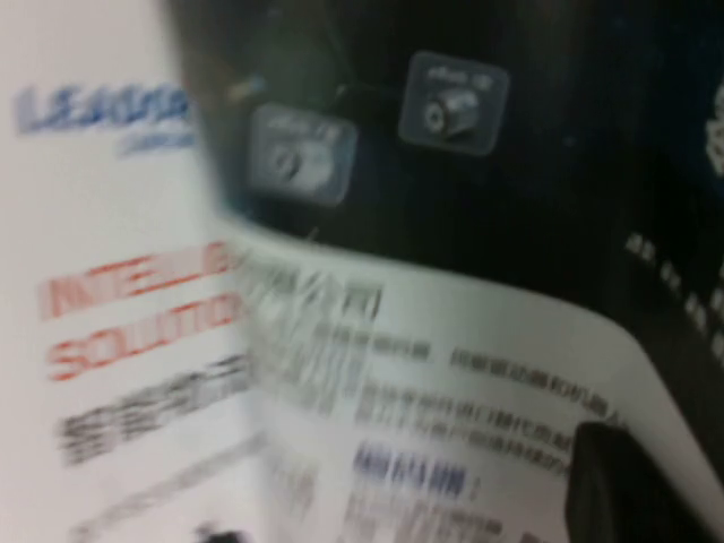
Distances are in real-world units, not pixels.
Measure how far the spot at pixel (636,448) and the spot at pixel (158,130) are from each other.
3.6 inches.
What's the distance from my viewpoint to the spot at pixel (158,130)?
4.6 inches.
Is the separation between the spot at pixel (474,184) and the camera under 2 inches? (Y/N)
N.
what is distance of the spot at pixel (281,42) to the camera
4.5 inches.
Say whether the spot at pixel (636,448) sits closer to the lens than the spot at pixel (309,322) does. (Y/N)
Y.
